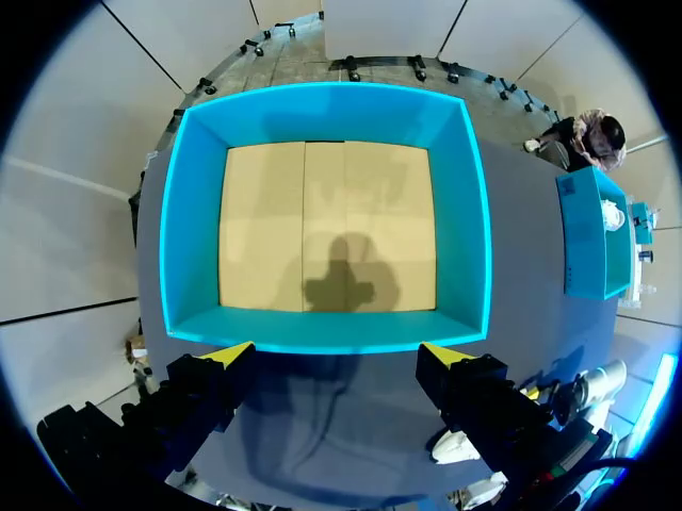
Given the spot at 520,334 and the shoebox at 331,331, return the one farther from the camera.
the spot at 520,334
How far back from the lens is the spot at 420,120, in meters?
roughly 0.26 meters
What's the camera's distance to the spot at 395,282, in meters?
roughly 0.34 meters
